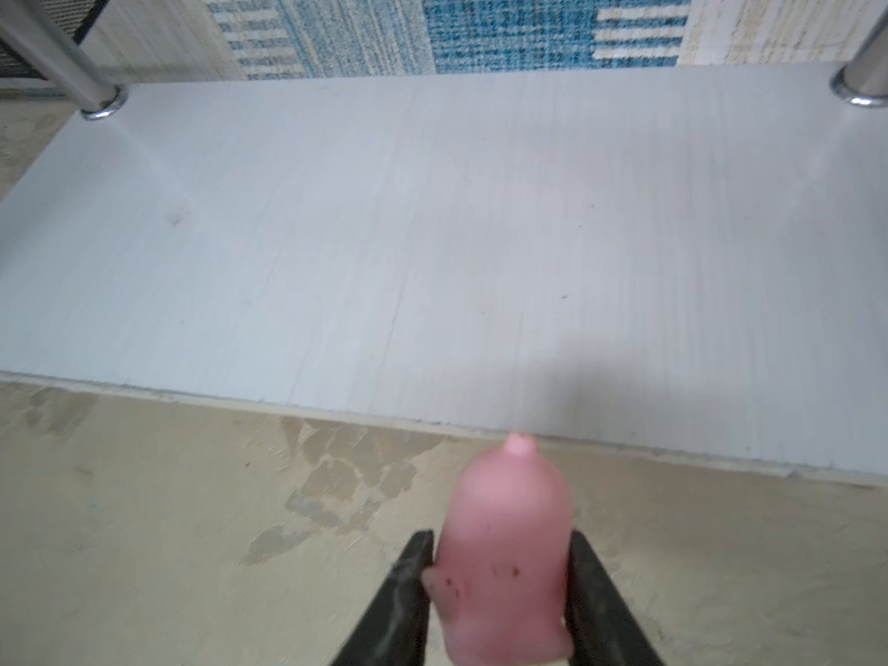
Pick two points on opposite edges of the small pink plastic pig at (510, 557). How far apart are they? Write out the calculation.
Physical span ≈ 2.8 cm
Edges: (436, 557), (567, 557)
Span in the image = 567 - 436 = 131 px
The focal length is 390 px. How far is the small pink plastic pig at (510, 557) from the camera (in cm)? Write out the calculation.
Depth = focal length · physical span / span in the image = 390 · 2.8 / 131 = 8.3 cm
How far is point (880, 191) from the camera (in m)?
0.167
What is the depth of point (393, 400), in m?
0.153
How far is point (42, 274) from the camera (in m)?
0.204
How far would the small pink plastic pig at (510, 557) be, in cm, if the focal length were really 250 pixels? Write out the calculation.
Depth = focal length · physical span / span in the image = 250 · 2.8 / 131 = 5.3 cm
